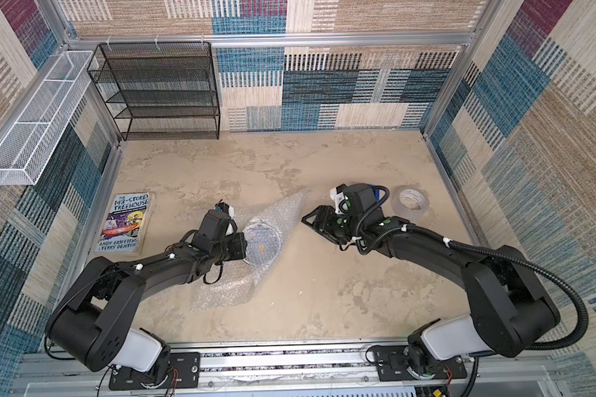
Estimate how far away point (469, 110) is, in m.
1.027
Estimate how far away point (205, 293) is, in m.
0.853
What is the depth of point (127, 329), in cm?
46.5
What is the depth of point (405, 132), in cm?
125.0
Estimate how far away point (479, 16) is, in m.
0.926
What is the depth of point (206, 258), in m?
0.692
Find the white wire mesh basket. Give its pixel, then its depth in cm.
(26, 150), 72.9 cm
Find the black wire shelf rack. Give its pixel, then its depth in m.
(152, 90), 1.121 m
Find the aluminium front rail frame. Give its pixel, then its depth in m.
(284, 377), 0.745 m
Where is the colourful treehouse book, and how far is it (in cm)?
(126, 214), 99.2 cm
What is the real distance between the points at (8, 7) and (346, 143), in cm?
105.0
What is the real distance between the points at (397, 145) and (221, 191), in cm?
66.0
